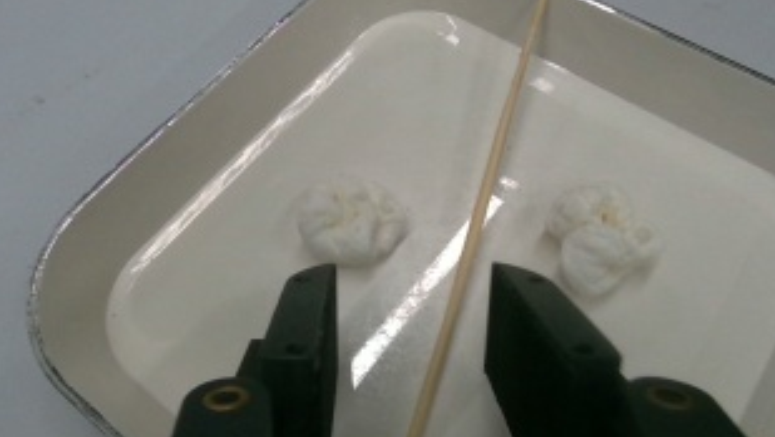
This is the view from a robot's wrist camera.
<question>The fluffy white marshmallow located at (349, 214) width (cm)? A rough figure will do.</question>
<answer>2 cm.</answer>
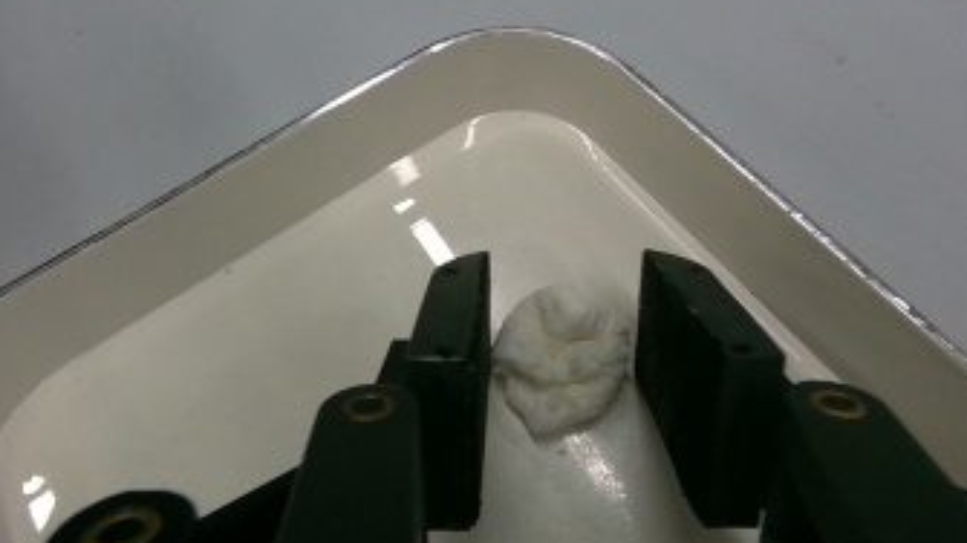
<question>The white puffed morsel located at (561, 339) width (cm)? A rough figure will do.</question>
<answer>2 cm.</answer>
